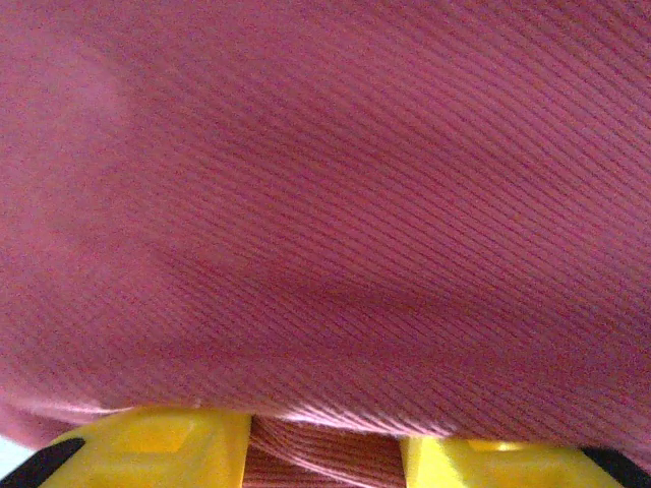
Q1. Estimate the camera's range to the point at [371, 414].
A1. Depth: 67 mm.

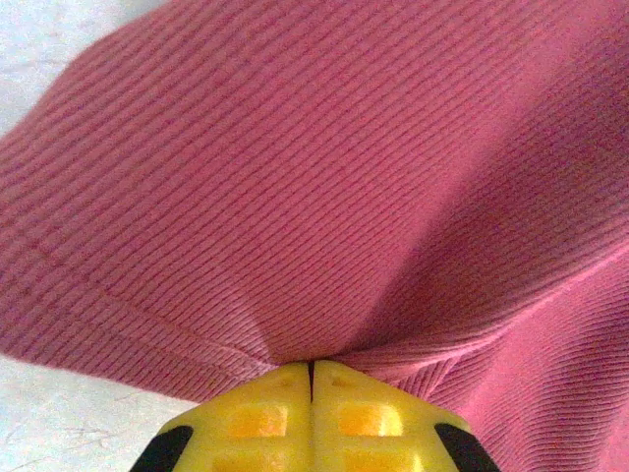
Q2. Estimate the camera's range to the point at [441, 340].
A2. Depth: 95 mm.

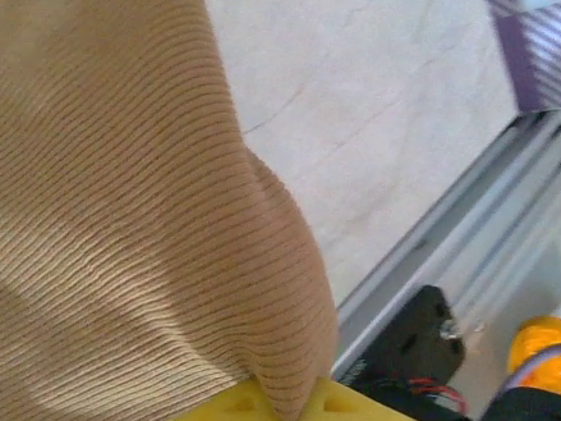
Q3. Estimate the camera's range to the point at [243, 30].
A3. Depth: 242 mm.

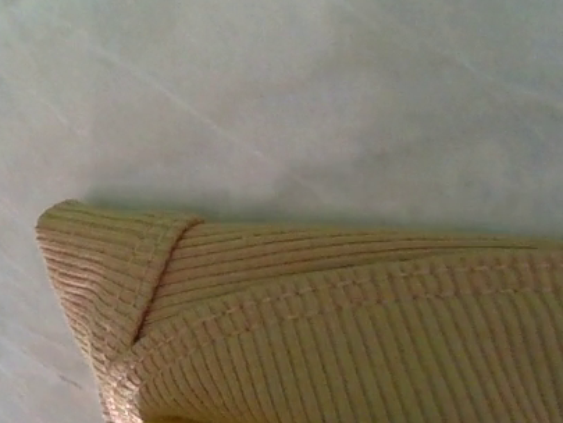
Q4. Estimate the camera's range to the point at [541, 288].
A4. Depth: 71 mm.

